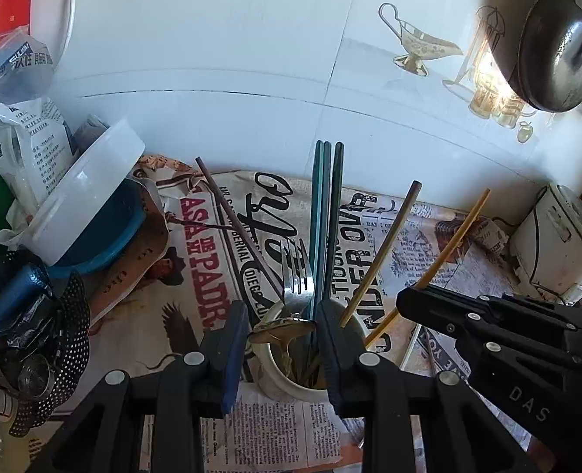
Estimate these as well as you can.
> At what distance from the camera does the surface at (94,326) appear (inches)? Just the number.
9
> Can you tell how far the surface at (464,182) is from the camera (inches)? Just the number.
16
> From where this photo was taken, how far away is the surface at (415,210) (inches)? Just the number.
16
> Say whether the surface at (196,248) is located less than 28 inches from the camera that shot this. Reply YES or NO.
YES.
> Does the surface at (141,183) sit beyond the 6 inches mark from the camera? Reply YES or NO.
YES.
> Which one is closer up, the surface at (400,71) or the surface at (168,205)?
surface at (400,71)
